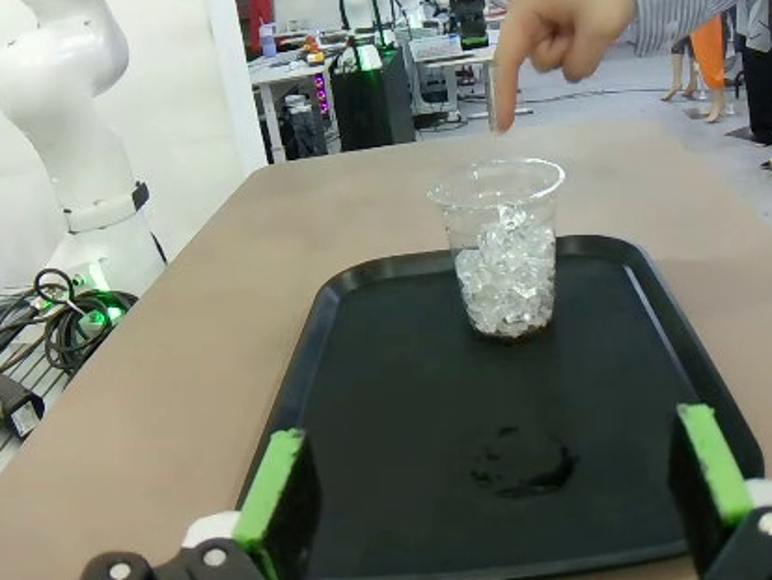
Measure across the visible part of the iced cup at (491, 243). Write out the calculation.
True size ~ 11.3 cm
Endpoints: (484, 332), (498, 161)
Size in the image = sqrt((498 - 484)**2 + (332 - 161)**2) = 172 px
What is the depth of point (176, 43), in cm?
179.8
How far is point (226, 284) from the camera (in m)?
0.608
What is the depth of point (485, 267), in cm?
41.9
